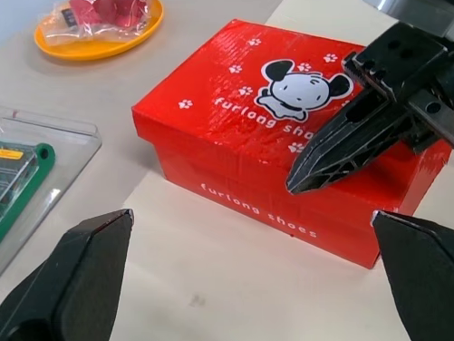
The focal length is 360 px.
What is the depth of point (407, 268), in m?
0.09
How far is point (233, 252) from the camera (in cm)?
27.6
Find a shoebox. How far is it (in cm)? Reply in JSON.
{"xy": [227, 133], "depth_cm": 24.9}
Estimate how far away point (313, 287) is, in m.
0.25
